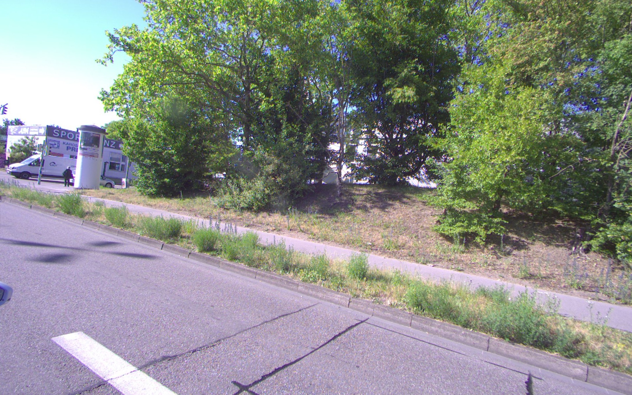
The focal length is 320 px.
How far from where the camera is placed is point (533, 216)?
32.9ft

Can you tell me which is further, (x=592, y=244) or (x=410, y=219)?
(x=410, y=219)

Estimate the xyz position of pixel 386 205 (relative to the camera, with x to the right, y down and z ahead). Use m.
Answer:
(2.80, -0.02, 13.09)

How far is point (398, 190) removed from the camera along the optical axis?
1470 centimetres

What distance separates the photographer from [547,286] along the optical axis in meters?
7.43

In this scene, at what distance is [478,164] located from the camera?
9272 millimetres

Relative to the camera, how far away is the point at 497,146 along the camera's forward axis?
8.46 m

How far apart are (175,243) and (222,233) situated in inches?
55.5

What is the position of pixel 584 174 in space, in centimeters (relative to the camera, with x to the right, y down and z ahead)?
(695, -81, 847)

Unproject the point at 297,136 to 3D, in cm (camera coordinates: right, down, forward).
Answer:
(-100, -339, 1642)

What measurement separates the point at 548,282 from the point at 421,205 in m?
5.62

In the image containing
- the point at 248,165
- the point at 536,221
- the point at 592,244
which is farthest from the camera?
the point at 248,165

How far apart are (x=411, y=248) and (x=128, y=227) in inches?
323

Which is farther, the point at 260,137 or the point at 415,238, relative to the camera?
the point at 260,137

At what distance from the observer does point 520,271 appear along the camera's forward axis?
8.19 m

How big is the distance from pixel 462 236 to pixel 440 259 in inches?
58.8

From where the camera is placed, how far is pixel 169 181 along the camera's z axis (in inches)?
651

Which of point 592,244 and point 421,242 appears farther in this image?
point 421,242

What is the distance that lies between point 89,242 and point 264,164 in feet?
26.1

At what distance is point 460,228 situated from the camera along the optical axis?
32.9 ft

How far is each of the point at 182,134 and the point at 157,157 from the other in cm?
167

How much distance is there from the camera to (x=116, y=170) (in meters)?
53.7

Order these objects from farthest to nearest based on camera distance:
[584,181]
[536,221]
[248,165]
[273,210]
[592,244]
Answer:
[248,165]
[273,210]
[536,221]
[584,181]
[592,244]
